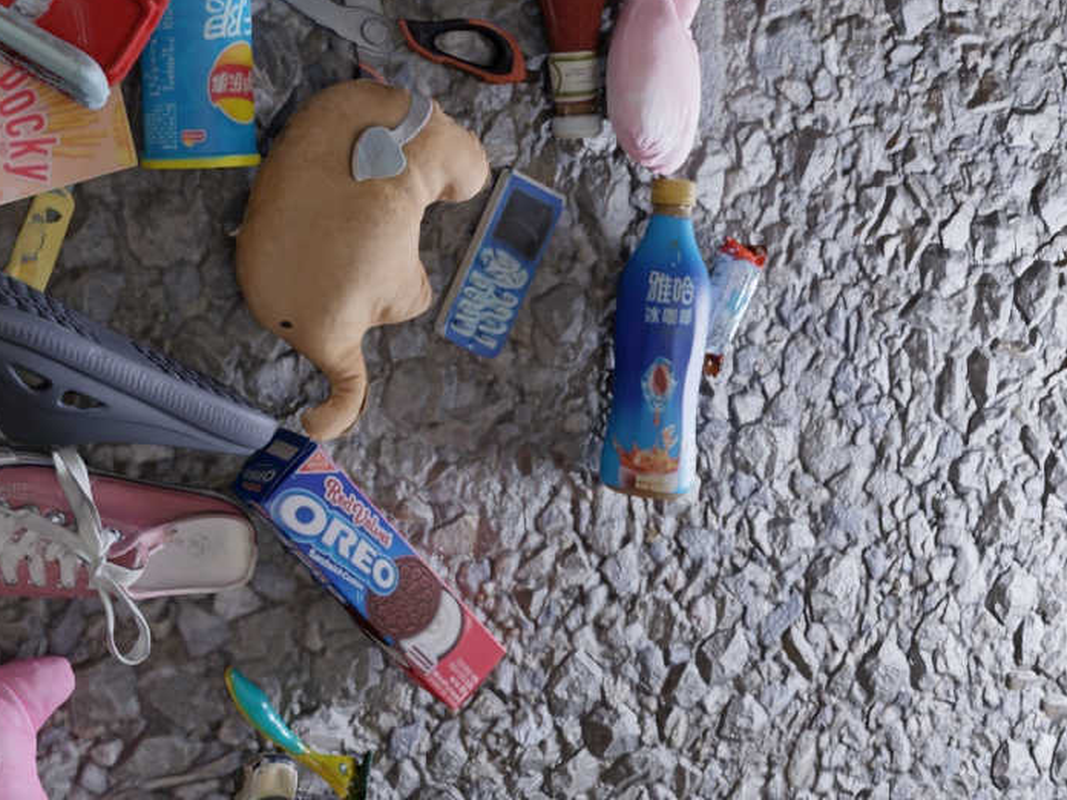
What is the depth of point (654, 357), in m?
0.942
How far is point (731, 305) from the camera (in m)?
1.002
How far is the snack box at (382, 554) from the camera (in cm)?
91.3
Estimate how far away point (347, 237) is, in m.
0.833
